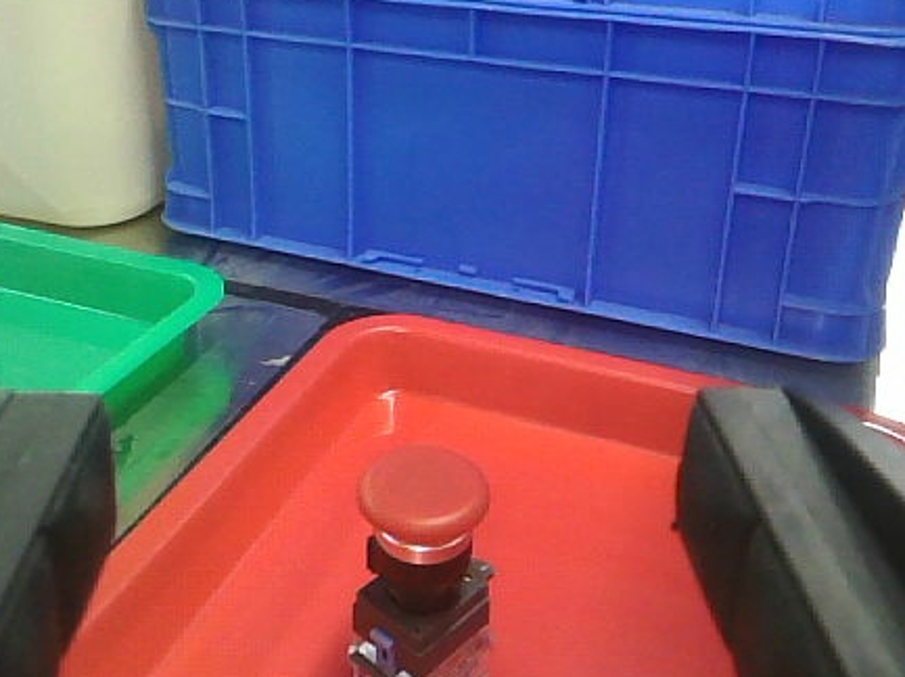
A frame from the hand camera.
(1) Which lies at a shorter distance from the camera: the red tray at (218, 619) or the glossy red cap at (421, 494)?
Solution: The glossy red cap.
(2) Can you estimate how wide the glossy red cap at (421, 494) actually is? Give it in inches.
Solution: Roughly 1.4 in.
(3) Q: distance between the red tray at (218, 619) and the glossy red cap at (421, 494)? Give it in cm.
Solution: Roughly 10.6 cm.
